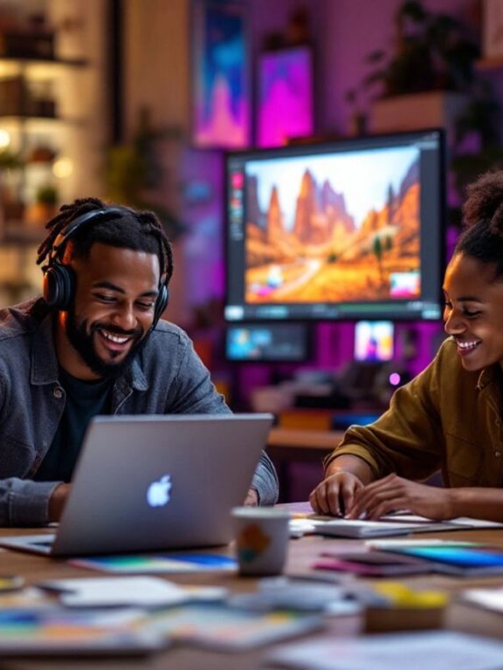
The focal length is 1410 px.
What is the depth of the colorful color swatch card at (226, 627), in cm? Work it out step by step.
Edges: (154, 613), (313, 629)
Real span ≈ 14.3 cm
Apparent span = √((313 - 154)² + (629 - 613)²) = 160 px
Distance from the camera = focal length × real span / apparent span = 1410 × 14.3 / 160 = 126.0 cm
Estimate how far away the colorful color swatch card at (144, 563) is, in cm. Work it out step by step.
Edges: (70, 562), (237, 563)
Real span ≈ 19.6 cm
Apparent span = √((237 - 70)² + (563 - 562)²) = 167 px
Distance from the camera = focal length × real span / apparent span = 1410 × 19.6 / 167 = 165.5 cm
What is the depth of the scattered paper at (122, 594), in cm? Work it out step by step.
Edges: (45, 589), (225, 589)
Real span ≈ 18.3 cm
Apparent span = 225 - 45 = 180 px
Distance from the camera = focal length × real span / apparent span = 1410 × 18.3 / 180 = 143.3 cm
